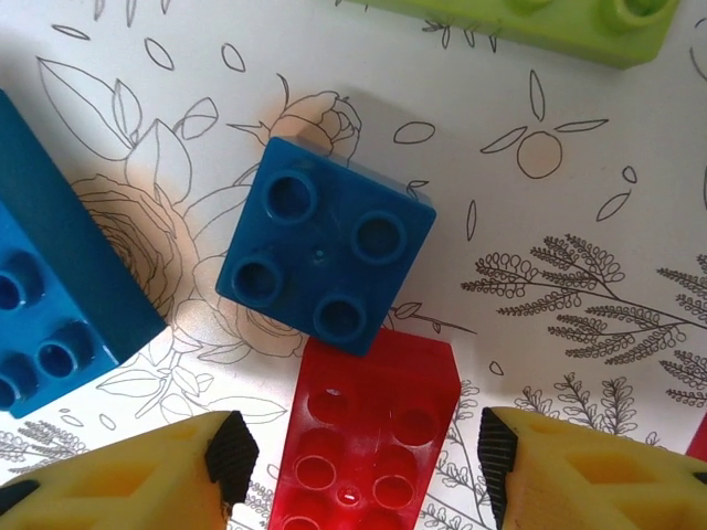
Query: To get to the green brick at x=530, y=20 in this view, which way must the blue oblong brick at x=50, y=315 slide, left or right?
Result: Right.
Query: Would a person carrying the blue square brick at x=326, y=260 over to the blue oblong brick at x=50, y=315 have to move it toward the right or the left side of the photo?
Result: Left.
Query: Is the blue square brick at x=326, y=260 too wide to fit in a gripper that opens to 4.2 centimetres?
Result: Nope.
Query: To bring the green brick at x=530, y=20 to the red lego brick at x=370, y=442, is the motion to the right or to the left in the image?
Result: Left.
